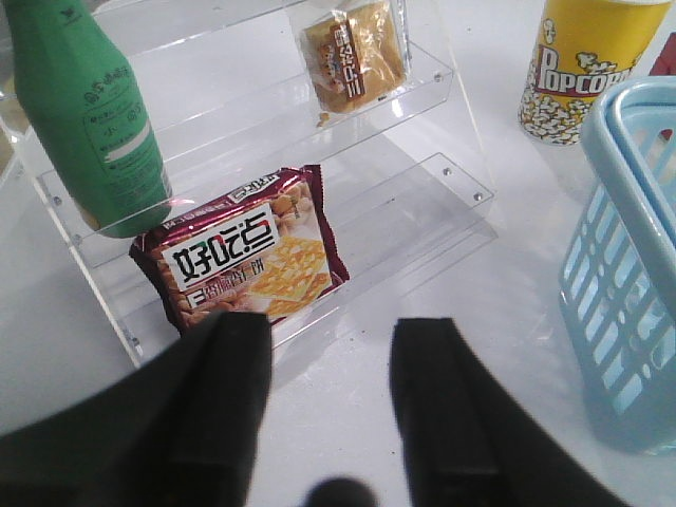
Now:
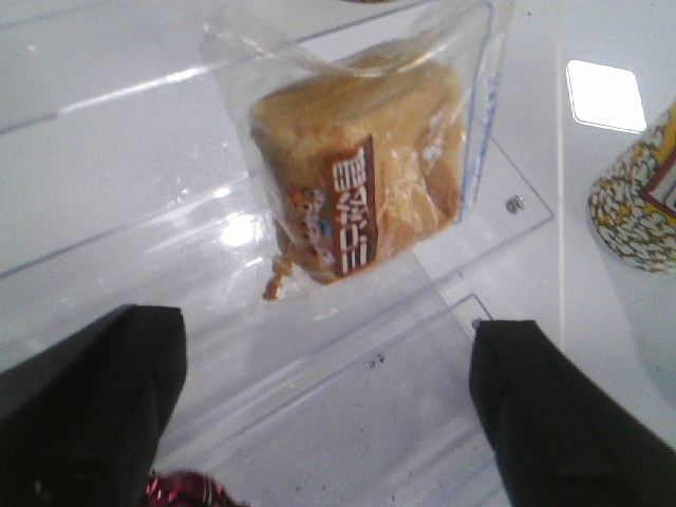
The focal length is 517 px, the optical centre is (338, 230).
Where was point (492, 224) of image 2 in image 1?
[456, 135]
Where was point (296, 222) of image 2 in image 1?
[324, 66]
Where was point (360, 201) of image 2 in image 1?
[349, 52]
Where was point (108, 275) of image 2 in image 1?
[231, 178]
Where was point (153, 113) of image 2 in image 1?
[243, 107]
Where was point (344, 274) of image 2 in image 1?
[351, 98]
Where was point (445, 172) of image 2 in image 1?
[390, 50]
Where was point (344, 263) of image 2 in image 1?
[349, 90]
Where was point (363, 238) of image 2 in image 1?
[355, 75]
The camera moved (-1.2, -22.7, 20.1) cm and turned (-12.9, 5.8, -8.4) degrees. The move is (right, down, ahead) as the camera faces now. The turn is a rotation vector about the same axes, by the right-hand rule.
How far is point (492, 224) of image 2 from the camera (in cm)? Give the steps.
Same point in image 1: (456, 135)
Lens distortion: small
Corrected for the turn = (456, 135) rotated by (12.9, -5.8, 8.4) degrees = (430, 27)
Parallax in y = 27 - 224 = -197 px
Pixels from centre = 27 - 230 = -203 px
Depth = (focal length · move down - pixels from centre · move ahead) / parallax = (517 · (-22.7) - (-203) · 20.1) / (-197) = (-11735.9 - (-4080.3)) / (-197) = -7655.6 / (-197) = 38.9 cm
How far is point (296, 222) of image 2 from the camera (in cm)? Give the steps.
Same point in image 1: (324, 66)
Lens distortion: small
Corrected for the turn = (324, 66) rotated by (12.9, -5.8, 8.4) degrees = (303, -80)
Parallax in y = -80 - 222 = -302 px
Pixels from centre = -80 - 230 = -310 px
Depth = (focal length · move down - pixels from centre · move ahead) / parallax = (517 · (-22.7) - (-310) · 20.1) / (-302) = (-11735.9 - (-6231)) / (-302) = -5504.9 / (-302) = 18.2 cm
